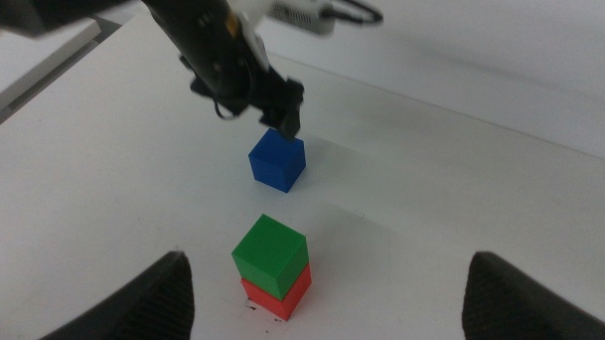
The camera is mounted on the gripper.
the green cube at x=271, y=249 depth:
16.1 in
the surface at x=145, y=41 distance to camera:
29.8 in
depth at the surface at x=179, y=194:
22.4 in
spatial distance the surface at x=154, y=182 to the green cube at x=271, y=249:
9.6 in
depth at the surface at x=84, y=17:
11.5 in
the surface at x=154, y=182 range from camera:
22.9 in
